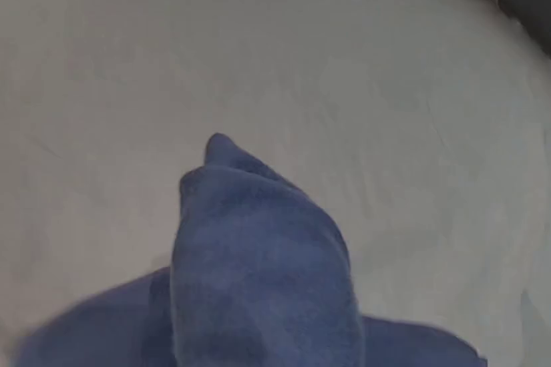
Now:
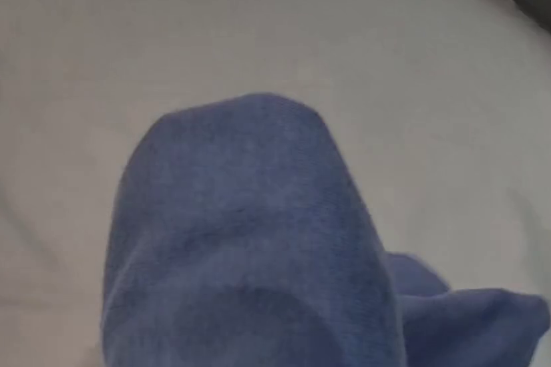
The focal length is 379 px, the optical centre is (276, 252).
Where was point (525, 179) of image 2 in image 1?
[497, 226]
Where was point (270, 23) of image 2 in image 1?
[246, 38]
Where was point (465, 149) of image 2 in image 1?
[433, 190]
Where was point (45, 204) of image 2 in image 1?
out of view
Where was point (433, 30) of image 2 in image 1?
[425, 53]
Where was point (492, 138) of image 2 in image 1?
[467, 178]
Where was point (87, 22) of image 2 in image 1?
[58, 29]
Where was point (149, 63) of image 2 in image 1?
[109, 81]
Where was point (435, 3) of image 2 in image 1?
[434, 23]
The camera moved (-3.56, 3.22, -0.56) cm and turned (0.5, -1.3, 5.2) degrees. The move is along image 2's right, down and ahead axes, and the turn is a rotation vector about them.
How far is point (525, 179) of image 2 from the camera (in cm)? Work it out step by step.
In image 1: (497, 226)
Lens distortion: too large to triangulate
Estimated depth ≈ 32.5 cm
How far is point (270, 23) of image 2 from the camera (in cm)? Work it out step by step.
In image 1: (246, 38)
Lens distortion: too large to triangulate
Estimated depth ≈ 35.4 cm
